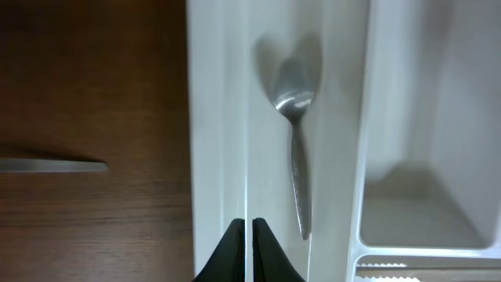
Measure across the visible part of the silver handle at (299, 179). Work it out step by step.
Actual span ≈ 9.0 cm
Edges: (295, 125), (305, 239)
Apparent span = √((305 − 295)² + (239 − 125)²) = 114 px
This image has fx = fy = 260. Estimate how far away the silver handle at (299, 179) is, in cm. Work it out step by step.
Distance from the camera = focal length × actual span ÷ apparent span = 260 × 9.0 ÷ 114 = 20.5 cm
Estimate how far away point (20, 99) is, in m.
0.195
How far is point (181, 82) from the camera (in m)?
0.188
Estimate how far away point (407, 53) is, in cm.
17.8
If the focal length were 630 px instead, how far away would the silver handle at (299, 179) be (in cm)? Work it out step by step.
Distance from the camera = focal length × actual span ÷ apparent span = 630 × 9.0 ÷ 114 = 49.7 cm
